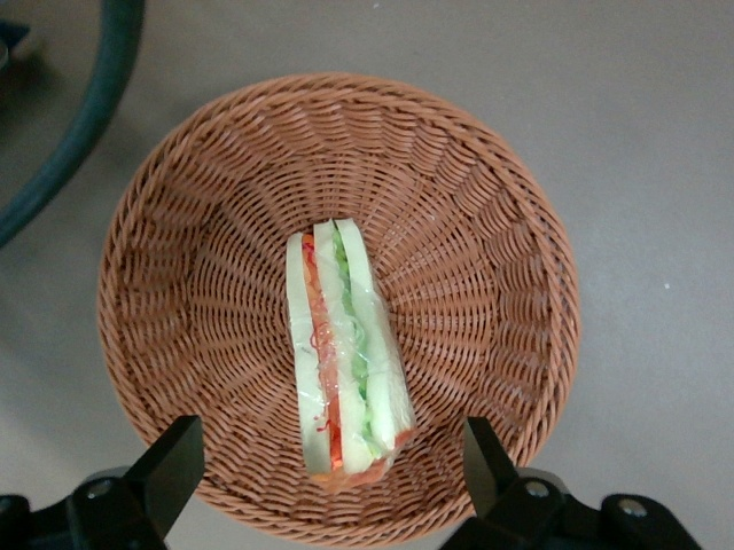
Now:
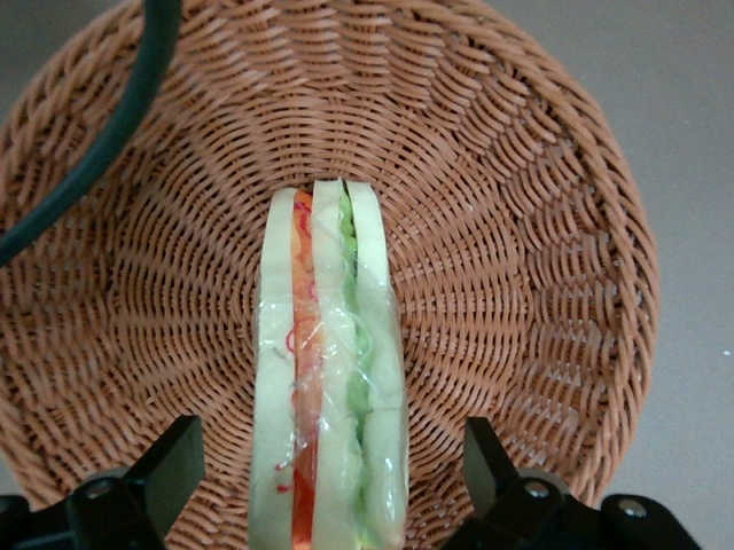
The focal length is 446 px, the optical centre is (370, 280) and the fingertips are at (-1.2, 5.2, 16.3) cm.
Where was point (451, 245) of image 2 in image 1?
[423, 249]
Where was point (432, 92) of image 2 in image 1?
[383, 141]
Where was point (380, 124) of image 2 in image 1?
[353, 171]
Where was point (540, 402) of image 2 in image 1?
[513, 351]
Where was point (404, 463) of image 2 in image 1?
[396, 405]
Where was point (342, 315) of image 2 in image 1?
[343, 318]
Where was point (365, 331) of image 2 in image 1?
[359, 326]
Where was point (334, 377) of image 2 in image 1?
[342, 359]
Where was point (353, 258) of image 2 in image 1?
[346, 276]
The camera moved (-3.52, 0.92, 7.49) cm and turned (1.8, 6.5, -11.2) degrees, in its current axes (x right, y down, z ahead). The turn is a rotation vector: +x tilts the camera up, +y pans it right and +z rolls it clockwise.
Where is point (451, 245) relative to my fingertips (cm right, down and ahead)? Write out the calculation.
Match in image 1: (423, 249)
Lens distortion: small
Without the rotation = (423, 249) rotated by (-1.8, -6.5, 11.2) degrees = (376, 269)
Disparity in x = 376 - 451 = -75 px
Pixels from centre = 376 - 370 = 6 px
Depth = (focal length × move right - pixels from centre × move ahead) / disparity = (446 × (-3.52) - 6 × 7.49) / (-75) = (-1569.92 - 44.94) / (-75) = -1614.86 / (-75) = 21.5 cm
Right of the camera = (x - centre x) × depth / focal length = (451 - 370) × 21.5 / 446 = 3.9 cm
Down from the camera = (y - centre y) × depth / focal length = (245 - 280) × 21.5 / 446 = -1.7 cm
Offset = (right, down, depth) - fingertips = (3.9, -1.7, 21.5) - (-1.2, 5.2, 16.3) = (5.1, -6.9, 5.2) cm
Between the fingers? no
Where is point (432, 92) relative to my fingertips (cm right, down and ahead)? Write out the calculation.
Match in image 1: (383, 141)
Lens distortion: small
Without the rotation = (383, 141) rotated by (-1.8, -6.5, 11.2) degrees = (358, 156)
Disparity in x = 358 - 432 = -74 px
Pixels from centre = 358 - 370 = -12 px
Depth = (focal length × move right - pixels from centre × move ahead) / disparity = (446 × (-3.52) - (-12) × 7.49) / (-74) = (-1569.92 - (-89.88)) / (-74) = -1480.04 / (-74) = 20.0 cm
Right of the camera = (x - centre x) × depth / focal length = (432 - 370) × 20.0 / 446 = 2.8 cm
Down from the camera = (y - centre y) × depth / focal length = (92 - 280) × 20.0 / 446 = -8.4 cm
Offset = (right, down, depth) - fingertips = (2.8, -8.4, 20.0) - (-1.2, 5.2, 16.3) = (4.0, -13.6, 3.7) cm
Between the fingers? no
